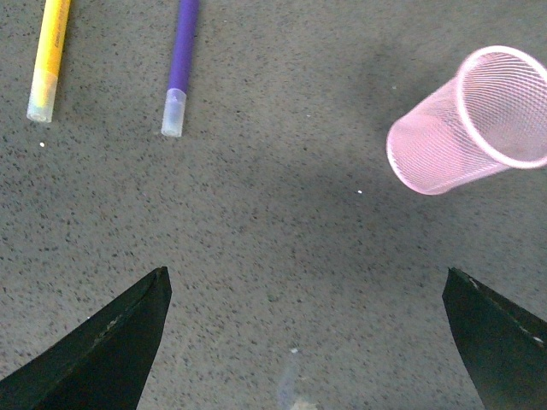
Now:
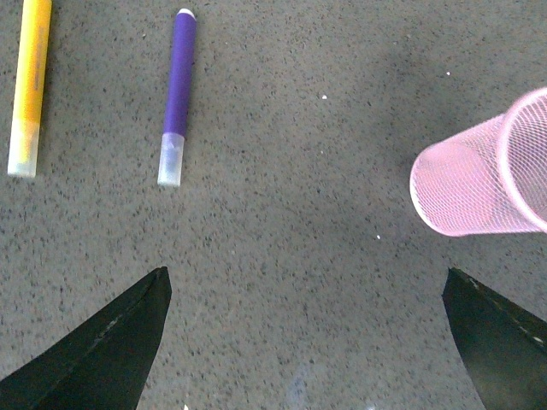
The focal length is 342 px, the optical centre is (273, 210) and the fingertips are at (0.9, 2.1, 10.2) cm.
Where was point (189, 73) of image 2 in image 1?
[192, 41]
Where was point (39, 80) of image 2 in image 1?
[60, 40]
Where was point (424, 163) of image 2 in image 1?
[398, 127]
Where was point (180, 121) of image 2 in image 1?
[183, 80]
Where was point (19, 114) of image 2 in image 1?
[41, 65]
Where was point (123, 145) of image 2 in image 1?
[131, 100]
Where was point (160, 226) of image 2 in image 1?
[161, 171]
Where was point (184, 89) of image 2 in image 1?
[187, 52]
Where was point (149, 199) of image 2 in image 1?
[153, 147]
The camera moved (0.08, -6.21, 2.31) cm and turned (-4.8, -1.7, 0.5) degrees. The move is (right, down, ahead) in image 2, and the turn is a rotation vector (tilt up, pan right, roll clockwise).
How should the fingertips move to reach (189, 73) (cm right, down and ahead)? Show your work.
Same point in image 1: (192, 41)
Lens distortion: small
Without the rotation = (192, 41) rotated by (4.8, 1.7, -0.5) degrees = (197, 6)
Shift in y = 6 - 73 = -67 px
Pixels from centre = 6 - 210 = -204 px
Depth = (focal length * move down - pixels from centre * move ahead) / shift = (342 * (-6.21) - (-204) * 2.31) / (-67) = (-2123.82 - (-471.24)) / (-67) = -1652.58 / (-67) = 24.7 cm
Right of the camera = (x - centre x) * depth / focal length = (189 - 273) * 24.7 / 342 = -6.1 cm
Down from the camera = (y - centre y) * depth / focal length = (73 - 210) * 24.7 / 342 = -9.9 cm
Offset = (right, down, depth) - fingertips = (-6.1, -9.9, 24.7) - (0.9, 2.1, 10.2) = (-7.0, -12.0, 14.5) cm
Would the fingertips close on that exact spot? no
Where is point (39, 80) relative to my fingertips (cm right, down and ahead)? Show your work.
Same point in image 1: (60, 40)
Lens distortion: small
Without the rotation = (60, 40) rotated by (4.8, 1.7, -0.5) degrees = (63, 8)
Shift in y = 8 - 80 = -72 px
Pixels from centre = 8 - 210 = -202 px
Depth = (focal length * move down - pixels from centre * move ahead) / shift = (342 * (-6.21) - (-202) * 2.31) / (-72) = (-2123.82 - (-466.62)) / (-72) = -1657.2 / (-72) = 23.0 cm
Right of the camera ≈ -16.0 cm
Down from the camera ≈ -8.8 cm
Offset = (right, down, depth) - fingertips = (-16.0, -8.8, 23.0) - (0.9, 2.1, 10.2) = (-16.9, -10.9, 12.8) cm
Would the fingertips close on that exact spot? no
